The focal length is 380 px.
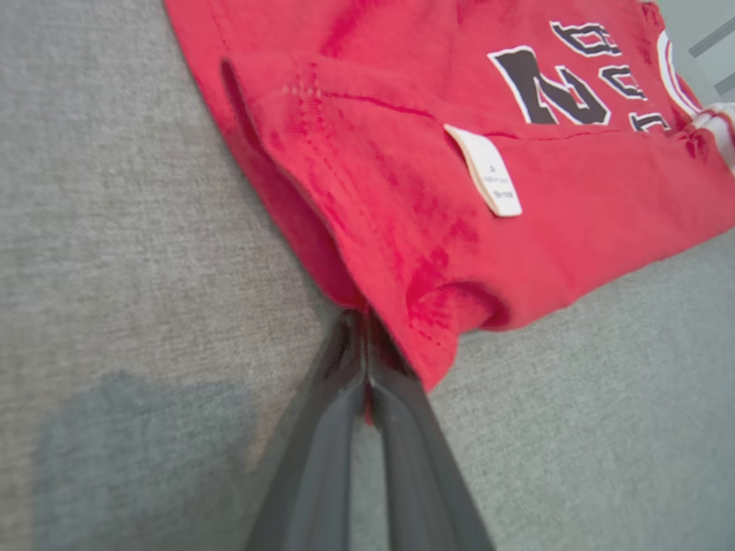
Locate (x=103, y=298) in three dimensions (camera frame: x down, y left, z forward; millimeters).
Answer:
(5, 56, 79)

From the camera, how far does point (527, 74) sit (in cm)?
18.2

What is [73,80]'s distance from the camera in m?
0.092

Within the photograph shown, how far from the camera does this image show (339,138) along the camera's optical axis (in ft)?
0.301

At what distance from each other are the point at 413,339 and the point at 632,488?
13.2cm

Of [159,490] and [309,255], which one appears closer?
[159,490]

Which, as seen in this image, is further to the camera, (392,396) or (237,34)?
(237,34)

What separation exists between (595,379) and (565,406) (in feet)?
0.082

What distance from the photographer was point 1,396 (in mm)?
66

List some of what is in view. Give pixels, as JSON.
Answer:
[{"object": "red hem", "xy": [420, 321]}]

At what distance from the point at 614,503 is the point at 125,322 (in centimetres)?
17.9

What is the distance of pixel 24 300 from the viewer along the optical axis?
2.86 inches

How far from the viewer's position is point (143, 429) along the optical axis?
0.246ft

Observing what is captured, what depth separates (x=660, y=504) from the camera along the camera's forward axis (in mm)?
148

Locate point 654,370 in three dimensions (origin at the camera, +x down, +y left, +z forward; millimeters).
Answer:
(46, -141, 174)

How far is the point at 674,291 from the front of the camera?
201 millimetres

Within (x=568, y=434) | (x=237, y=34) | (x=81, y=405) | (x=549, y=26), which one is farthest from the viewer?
(x=549, y=26)

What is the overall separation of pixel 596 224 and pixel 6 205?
0.185m
